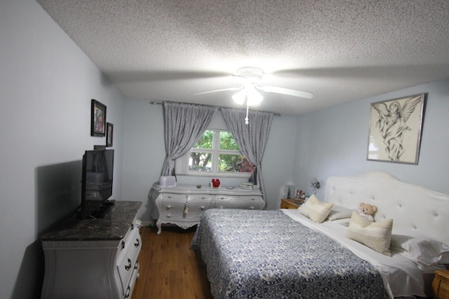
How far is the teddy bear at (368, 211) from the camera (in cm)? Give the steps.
Edges: (358, 208), (375, 214)
Physical size ≈ 22.2 cm
Size in the image = √((375 - 358)² + (214 - 208)²) = 18 px
Focal length ≈ 240 px
Distance = focal length × physical size / size in the image = 240 × 22.2 / 18 = 296.0 cm
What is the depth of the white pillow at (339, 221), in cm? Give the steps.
Edges: (331, 221), (350, 220)
Physical size ≈ 23.4 cm
Size in the image = √((350 - 331)² + (221 - 220)²) = 19 px
Distance = focal length × physical size / size in the image = 240 × 23.4 / 19 = 295.6 cm
